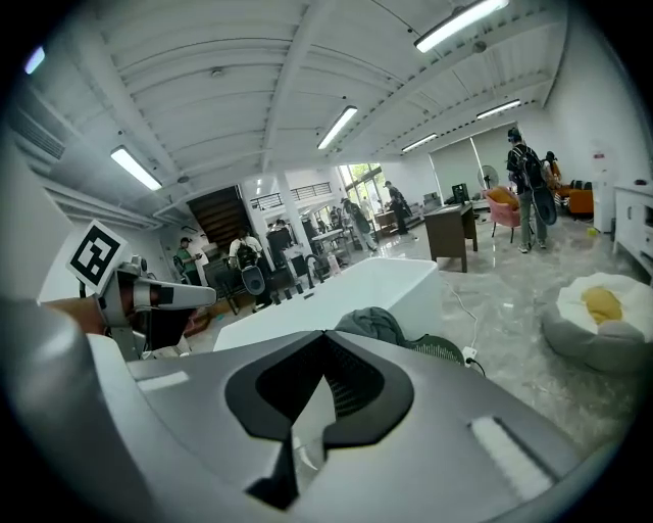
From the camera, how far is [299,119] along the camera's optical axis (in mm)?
2085

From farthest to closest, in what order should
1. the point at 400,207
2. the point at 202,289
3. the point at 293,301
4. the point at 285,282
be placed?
1. the point at 400,207
2. the point at 285,282
3. the point at 293,301
4. the point at 202,289

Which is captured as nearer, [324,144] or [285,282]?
[324,144]

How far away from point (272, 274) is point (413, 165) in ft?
19.125

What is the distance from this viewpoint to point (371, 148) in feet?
13.478

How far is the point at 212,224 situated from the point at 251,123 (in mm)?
2998

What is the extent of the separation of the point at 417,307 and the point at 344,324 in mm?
508

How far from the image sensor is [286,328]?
3.583ft

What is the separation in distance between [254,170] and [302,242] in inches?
79.79

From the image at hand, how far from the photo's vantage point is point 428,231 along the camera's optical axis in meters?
1.729

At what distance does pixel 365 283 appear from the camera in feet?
4.536

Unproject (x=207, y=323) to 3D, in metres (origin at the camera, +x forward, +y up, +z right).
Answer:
(2.666, -1.432, -2.536)

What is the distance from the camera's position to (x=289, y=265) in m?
3.106

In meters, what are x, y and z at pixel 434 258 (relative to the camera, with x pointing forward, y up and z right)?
(1.772, -0.037, 1.390)

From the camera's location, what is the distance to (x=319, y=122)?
2.313 metres

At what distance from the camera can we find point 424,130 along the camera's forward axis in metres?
3.124

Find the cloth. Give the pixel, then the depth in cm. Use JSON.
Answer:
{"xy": [372, 325], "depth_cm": 55.4}

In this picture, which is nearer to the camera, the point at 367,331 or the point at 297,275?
the point at 367,331
